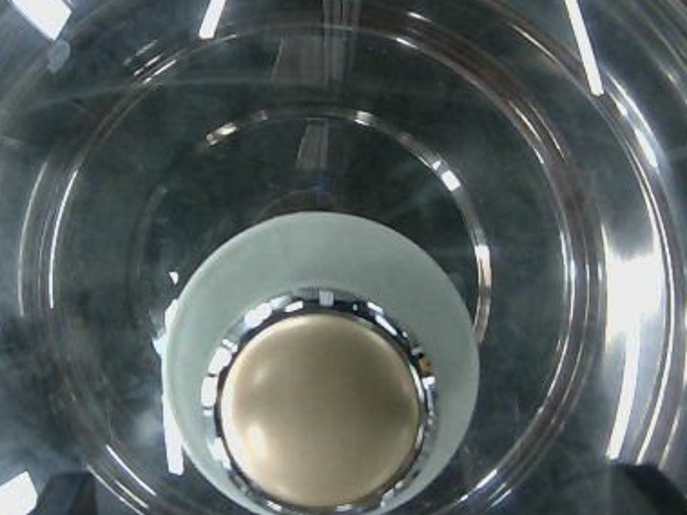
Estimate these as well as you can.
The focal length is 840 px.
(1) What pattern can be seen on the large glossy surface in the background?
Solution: It has concentric circular rings, with bright streaks of reflected light.
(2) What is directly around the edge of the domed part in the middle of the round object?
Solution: A shiny chrome ring
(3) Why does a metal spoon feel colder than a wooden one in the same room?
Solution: Metal conducts heat away from your hand faster than wood does.
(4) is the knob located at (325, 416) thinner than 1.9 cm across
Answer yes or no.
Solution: no
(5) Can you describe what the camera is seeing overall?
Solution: The view is a close-up of a round object with a gold-coloured domed top, a chrome rim and a pale green surround. Around it is a dark, glossy circular surface with rings and bright reflections of lights. Dark gripper tips show at the bottom corners.
